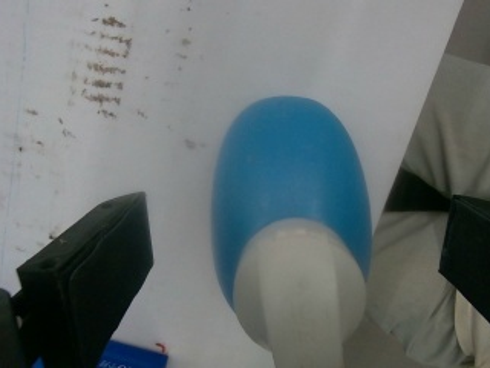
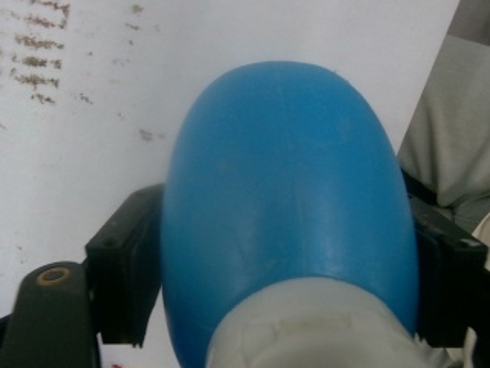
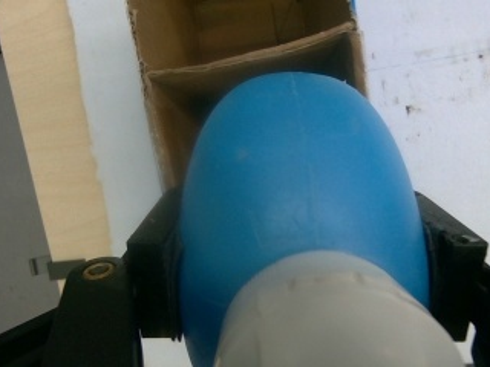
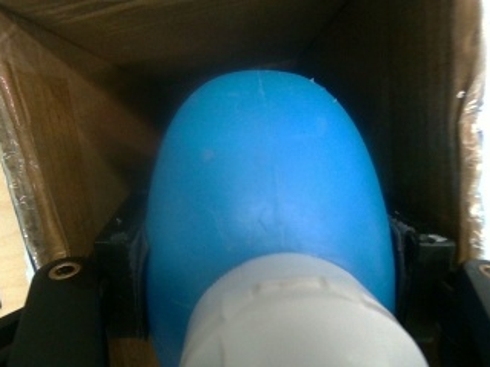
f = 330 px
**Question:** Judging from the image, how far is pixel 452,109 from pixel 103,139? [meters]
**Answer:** Pixel 452,109 and pixel 103,139 are 0.10 m apart.

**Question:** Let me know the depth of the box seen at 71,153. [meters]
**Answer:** In this image, the depth of the box seen at 71,153 is roughly 0.09 m.

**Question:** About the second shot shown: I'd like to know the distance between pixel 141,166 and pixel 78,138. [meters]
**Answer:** In the real scene, pixel 141,166 and pixel 78,138 are separated by 0.04 m, point to point.

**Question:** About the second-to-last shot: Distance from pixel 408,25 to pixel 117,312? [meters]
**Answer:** In the real scene, pixel 117,312 and pixel 408,25 are separated by 0.33 m, point to point.

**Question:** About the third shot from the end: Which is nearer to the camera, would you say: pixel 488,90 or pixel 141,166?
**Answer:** Pixel 488,90 and pixel 141,166 differ in depth, and the closer of them is pixel 141,166.

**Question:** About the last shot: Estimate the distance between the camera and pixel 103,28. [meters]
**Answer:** The camera's distance to pixel 103,28 comes out to 0.09 m.

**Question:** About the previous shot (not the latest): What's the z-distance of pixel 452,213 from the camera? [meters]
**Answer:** Pixel 452,213 is at a depth of 0.30 m.

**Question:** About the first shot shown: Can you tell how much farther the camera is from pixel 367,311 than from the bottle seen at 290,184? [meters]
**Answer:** Along the depth axis, pixel 367,311 lies beyond the bottle seen at 290,184 by 0.32 m.

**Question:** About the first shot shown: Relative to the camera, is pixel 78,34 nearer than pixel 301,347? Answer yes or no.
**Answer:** No

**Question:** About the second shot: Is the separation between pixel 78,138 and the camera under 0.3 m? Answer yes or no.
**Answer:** Yes

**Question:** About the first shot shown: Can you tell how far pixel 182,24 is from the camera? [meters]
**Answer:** Pixel 182,24 has a depth from the camera of 0.24 m.

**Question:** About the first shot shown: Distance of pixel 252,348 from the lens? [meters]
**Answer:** The depth of pixel 252,348 is 0.30 m.

